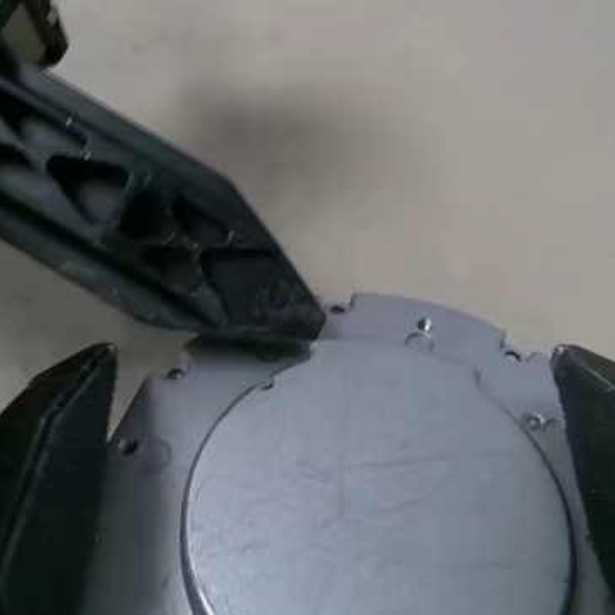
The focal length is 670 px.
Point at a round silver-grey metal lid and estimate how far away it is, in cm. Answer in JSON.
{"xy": [368, 498], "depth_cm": 8.9}
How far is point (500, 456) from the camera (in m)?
0.093
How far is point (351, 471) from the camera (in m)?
0.092
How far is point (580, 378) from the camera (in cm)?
9.3
